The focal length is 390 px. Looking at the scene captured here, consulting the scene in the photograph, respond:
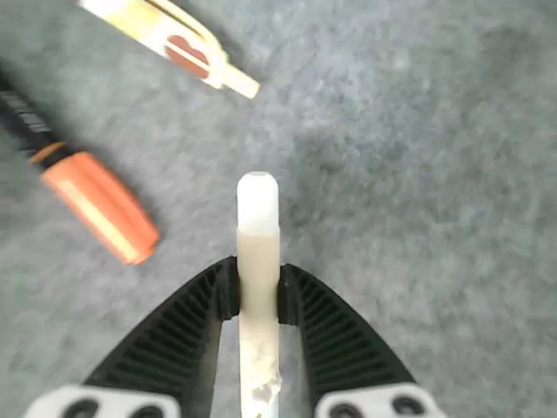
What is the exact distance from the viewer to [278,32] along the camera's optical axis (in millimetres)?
124

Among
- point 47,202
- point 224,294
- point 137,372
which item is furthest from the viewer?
point 47,202

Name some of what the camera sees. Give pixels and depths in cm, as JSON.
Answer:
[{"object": "white pen", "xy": [259, 209], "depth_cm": 12.1}]

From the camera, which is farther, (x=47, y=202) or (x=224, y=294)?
(x=47, y=202)

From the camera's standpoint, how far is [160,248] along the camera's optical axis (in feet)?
0.475

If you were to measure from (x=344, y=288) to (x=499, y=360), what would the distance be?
0.069m

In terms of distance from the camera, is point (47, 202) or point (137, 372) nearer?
point (137, 372)

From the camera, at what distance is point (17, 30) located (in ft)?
0.407

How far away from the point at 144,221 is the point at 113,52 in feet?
0.184

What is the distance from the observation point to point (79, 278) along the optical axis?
148mm

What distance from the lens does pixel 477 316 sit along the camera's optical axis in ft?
0.494

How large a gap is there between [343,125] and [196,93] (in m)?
0.050

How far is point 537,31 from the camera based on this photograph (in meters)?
0.123

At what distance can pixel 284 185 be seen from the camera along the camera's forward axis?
0.138 metres

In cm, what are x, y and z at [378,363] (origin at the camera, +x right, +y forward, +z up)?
(2.0, 8.8, -3.4)

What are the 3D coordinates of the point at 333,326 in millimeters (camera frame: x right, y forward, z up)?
(12, 101, -30)

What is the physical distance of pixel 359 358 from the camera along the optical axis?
0.296 ft

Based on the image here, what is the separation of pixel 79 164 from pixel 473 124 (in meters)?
0.132
